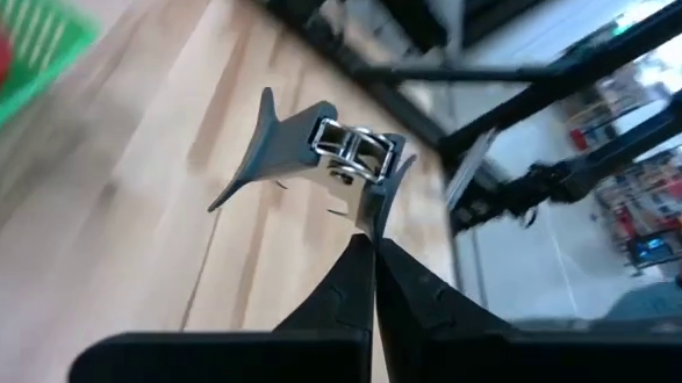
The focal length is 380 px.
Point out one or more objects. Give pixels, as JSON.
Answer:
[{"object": "grey stapler remover", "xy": [314, 150]}]

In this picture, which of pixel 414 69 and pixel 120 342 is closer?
pixel 120 342

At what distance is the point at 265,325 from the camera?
321 millimetres

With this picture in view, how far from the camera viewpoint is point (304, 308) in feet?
0.217

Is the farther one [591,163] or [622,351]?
[591,163]

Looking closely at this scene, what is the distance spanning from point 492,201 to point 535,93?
308 millimetres

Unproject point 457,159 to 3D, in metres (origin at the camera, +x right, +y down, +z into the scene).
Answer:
(0.219, -0.060, 0.709)

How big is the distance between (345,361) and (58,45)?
31.1 cm

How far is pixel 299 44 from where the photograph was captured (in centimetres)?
54.9

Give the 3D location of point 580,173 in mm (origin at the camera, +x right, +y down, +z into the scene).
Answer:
(471, -36, 738)

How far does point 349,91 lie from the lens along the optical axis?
0.586m

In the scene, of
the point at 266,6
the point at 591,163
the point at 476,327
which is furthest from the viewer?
the point at 591,163

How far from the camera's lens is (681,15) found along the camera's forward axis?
471 mm

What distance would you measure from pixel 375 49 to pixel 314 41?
122 mm

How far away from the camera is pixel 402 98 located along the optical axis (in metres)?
0.641

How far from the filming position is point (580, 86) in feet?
1.858

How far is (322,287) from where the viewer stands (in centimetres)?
7.5

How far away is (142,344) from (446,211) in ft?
2.073
